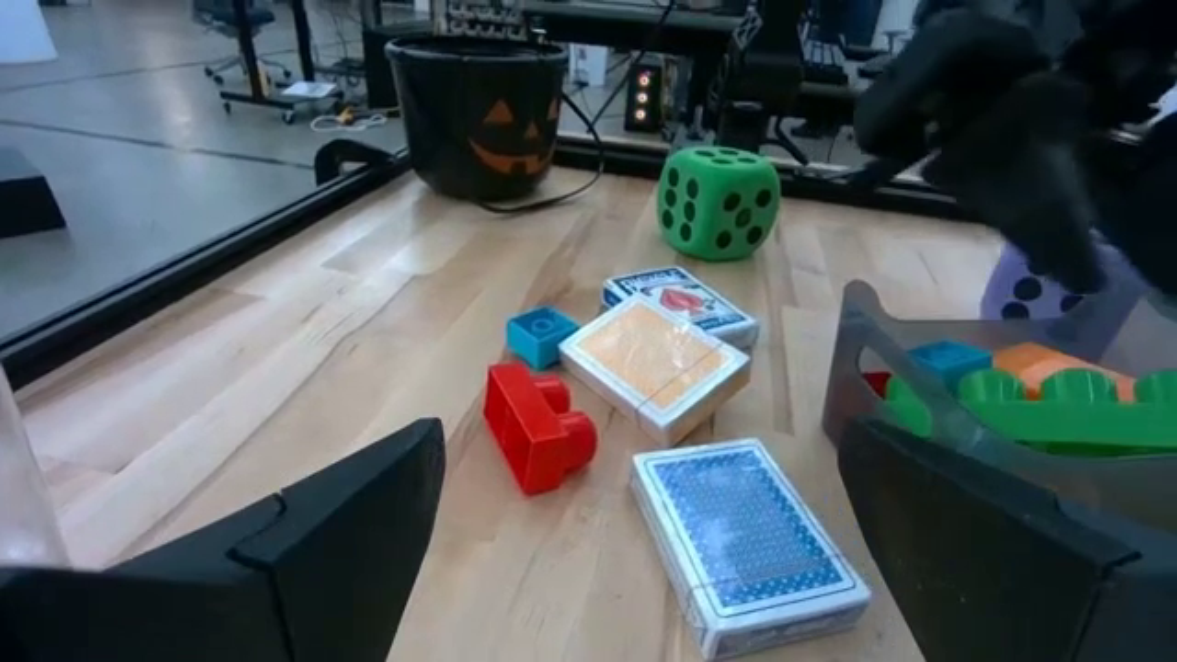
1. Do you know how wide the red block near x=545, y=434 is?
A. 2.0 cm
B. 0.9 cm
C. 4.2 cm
C
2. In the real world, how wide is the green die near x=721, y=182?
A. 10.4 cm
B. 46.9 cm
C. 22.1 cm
A
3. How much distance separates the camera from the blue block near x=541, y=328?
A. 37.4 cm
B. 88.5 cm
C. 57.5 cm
A
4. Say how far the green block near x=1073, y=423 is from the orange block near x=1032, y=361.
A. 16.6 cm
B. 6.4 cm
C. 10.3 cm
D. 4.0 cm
B
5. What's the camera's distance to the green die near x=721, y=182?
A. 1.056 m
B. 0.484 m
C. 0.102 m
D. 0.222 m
B
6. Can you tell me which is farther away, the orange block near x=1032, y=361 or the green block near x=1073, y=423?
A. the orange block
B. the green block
A
